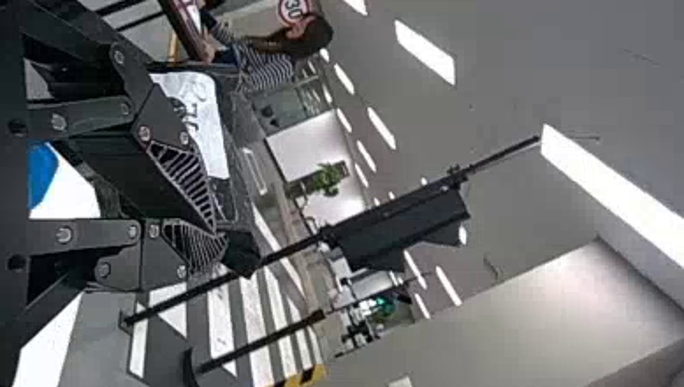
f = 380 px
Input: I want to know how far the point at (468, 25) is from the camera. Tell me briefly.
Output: 9.8 ft, roughly.
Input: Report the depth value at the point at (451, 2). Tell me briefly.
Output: Depth: 10.2 ft.
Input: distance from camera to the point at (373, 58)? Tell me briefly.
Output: Roughly 17.9 ft from the viewpoint.
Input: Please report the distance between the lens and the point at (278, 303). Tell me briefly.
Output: About 17.7 ft from the camera.
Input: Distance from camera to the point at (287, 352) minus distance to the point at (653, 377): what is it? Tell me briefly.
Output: About 8.5 ft further away.
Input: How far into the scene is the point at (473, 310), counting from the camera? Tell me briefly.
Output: Looks like 7.6 ft.
